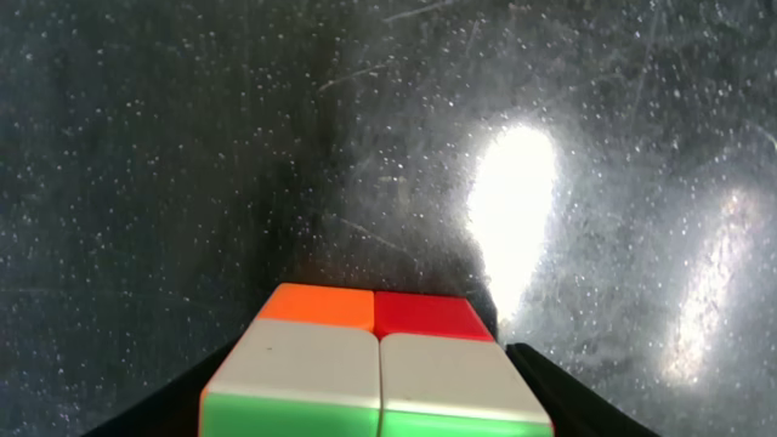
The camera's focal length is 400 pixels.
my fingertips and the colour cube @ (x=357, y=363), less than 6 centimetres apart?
yes
